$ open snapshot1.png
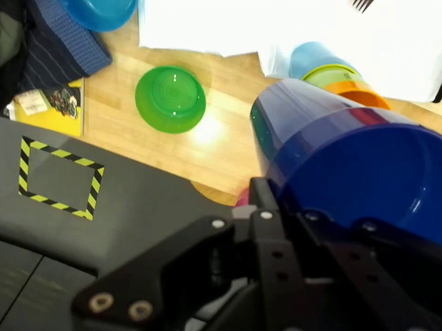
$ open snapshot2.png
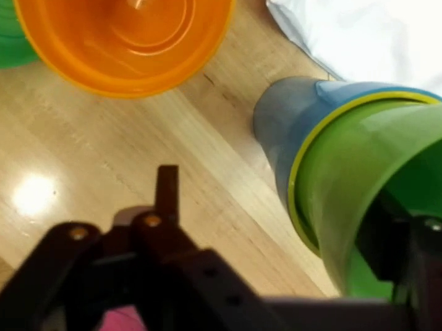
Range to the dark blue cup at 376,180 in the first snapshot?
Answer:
Around 19.8cm.
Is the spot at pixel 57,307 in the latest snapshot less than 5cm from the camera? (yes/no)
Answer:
No.
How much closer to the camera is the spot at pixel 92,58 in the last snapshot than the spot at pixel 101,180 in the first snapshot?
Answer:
180.0cm.
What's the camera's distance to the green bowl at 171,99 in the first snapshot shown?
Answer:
Around 60.2cm.
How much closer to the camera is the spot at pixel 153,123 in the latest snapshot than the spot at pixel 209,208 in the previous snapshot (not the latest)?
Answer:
173.4cm.
